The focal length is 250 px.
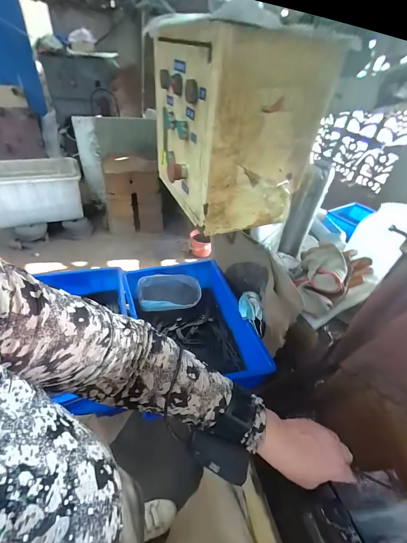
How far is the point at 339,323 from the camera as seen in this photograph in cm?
51.4

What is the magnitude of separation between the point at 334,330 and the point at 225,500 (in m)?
0.371

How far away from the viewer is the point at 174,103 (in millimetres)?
467

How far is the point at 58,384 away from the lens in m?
0.216

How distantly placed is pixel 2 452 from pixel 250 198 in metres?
0.453

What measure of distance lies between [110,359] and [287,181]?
412 mm

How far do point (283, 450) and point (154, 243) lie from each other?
1.973 meters

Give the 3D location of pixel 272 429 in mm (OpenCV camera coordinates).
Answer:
(90, 205, 326)

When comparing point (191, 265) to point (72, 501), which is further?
point (191, 265)

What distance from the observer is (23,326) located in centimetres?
17.4

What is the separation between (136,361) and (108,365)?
0.116ft

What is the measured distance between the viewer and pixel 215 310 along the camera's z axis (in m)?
0.785

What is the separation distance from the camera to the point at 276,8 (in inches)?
15.39

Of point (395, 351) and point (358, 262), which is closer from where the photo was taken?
point (395, 351)

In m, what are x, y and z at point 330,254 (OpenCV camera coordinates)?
(0.286, -0.039, 0.566)

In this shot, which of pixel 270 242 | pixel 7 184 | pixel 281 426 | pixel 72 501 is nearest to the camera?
pixel 72 501

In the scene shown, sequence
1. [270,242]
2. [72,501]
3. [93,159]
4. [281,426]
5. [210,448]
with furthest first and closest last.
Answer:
1. [93,159]
2. [270,242]
3. [281,426]
4. [210,448]
5. [72,501]

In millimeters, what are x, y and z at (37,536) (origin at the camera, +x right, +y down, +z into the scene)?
(-87, 139, 132)

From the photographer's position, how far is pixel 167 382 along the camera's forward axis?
0.283 meters

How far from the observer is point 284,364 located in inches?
26.92

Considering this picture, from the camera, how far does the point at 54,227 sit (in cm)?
207.6

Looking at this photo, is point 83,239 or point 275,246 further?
point 83,239

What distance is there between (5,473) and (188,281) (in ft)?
2.224
